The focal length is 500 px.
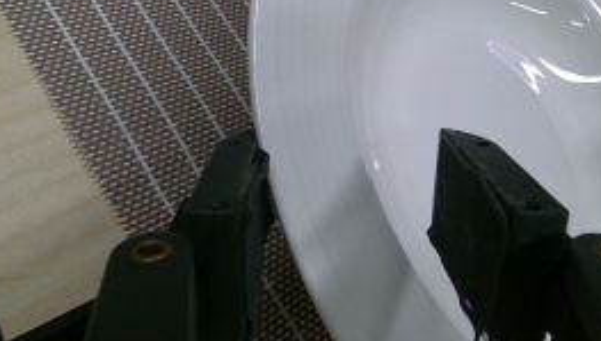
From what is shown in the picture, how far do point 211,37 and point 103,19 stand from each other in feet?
0.111

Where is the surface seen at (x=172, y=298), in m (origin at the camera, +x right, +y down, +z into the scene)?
(-0.016, 0.016, 0.062)

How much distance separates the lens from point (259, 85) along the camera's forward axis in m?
0.097

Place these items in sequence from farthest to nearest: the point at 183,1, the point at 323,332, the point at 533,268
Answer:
the point at 183,1 → the point at 323,332 → the point at 533,268

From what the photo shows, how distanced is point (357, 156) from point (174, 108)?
0.068 meters

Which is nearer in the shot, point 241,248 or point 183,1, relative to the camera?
point 241,248

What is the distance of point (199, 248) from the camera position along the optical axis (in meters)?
0.074

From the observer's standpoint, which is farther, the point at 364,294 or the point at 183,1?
the point at 183,1

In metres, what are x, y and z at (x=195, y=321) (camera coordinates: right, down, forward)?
(-0.012, 0.018, 0.059)

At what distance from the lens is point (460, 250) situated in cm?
9.1

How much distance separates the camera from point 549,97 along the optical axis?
0.199 metres

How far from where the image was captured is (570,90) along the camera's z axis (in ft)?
0.658

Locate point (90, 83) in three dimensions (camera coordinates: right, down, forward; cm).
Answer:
(-6.0, -2.5, 14.1)

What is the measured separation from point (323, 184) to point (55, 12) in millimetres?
104

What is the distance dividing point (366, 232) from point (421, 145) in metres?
0.075

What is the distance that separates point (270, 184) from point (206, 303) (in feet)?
0.084

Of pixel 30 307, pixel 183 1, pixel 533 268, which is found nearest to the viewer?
pixel 533 268

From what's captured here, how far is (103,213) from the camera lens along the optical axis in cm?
12.9

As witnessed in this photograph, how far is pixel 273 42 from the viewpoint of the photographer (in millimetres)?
104

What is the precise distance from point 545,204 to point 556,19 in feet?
0.511

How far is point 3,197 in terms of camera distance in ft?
0.396

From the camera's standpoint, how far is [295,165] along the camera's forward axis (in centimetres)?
9.5

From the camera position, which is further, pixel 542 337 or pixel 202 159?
pixel 202 159
